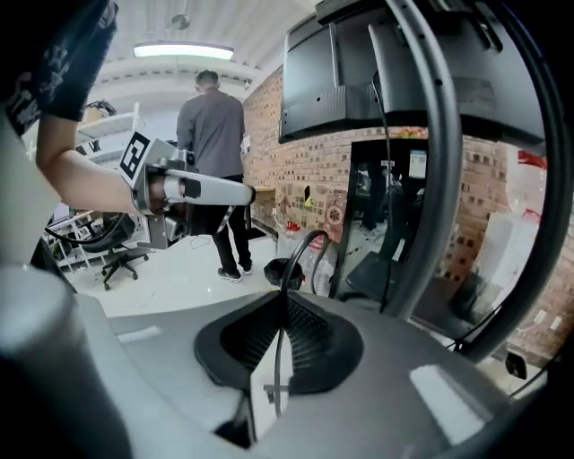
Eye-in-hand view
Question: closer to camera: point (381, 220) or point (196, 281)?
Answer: Point (381, 220).

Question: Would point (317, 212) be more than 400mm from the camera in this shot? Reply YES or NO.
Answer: YES.

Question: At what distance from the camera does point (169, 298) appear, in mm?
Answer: 785mm.

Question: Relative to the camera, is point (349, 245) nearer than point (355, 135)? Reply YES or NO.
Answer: YES.

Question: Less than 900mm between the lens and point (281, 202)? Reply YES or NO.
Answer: NO.

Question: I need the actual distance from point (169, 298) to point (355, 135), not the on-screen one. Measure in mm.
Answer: 1913mm.

